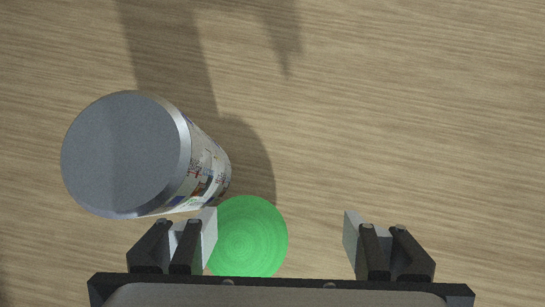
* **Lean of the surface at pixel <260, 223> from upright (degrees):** 54
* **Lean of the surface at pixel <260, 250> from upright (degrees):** 66
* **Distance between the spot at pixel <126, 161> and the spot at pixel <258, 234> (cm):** 9.3
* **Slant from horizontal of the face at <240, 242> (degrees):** 6
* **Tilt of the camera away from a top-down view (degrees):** 10
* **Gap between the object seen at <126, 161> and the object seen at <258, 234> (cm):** 0.7
